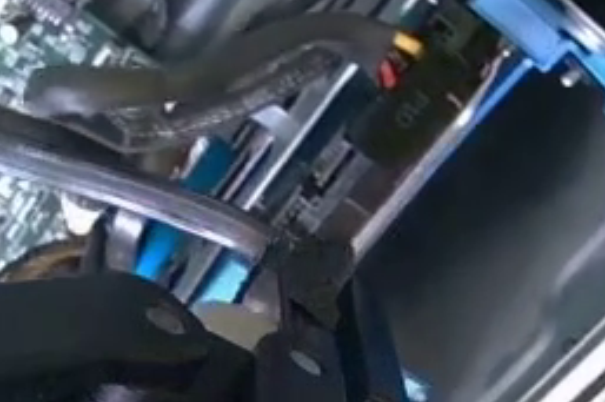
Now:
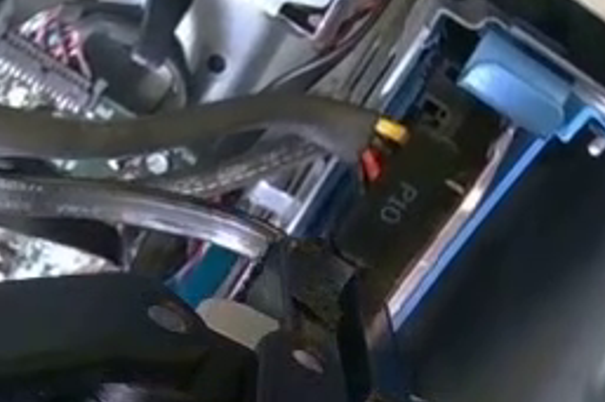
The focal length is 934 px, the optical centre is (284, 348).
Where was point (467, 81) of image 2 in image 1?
[476, 3]
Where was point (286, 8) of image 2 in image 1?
out of view
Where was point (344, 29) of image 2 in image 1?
out of view
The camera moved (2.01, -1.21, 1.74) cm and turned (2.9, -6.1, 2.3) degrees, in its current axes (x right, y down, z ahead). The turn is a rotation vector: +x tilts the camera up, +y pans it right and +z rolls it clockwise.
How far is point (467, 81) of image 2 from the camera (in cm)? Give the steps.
In image 1: (476, 3)
Lens distortion: small
With the camera's turn undone = (476, 3) rotated by (-2.9, 6.1, -2.3) degrees = (565, 38)
Shift in x = 565 - 467 = 98 px
Pixels from centre = 565 - 284 = 281 px
Depth = (focal length * move right - pixels from centre * move ahead) / shift = (934 * 2.01 - 281 * 1.74) / 98 = (1877.34 - 488.94) / 98 = 1388.4 / 98 = 14.2 cm
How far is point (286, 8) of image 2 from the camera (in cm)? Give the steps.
In image 1: out of view, so can't triangulate
Depth by eye ≈ 19.4 cm
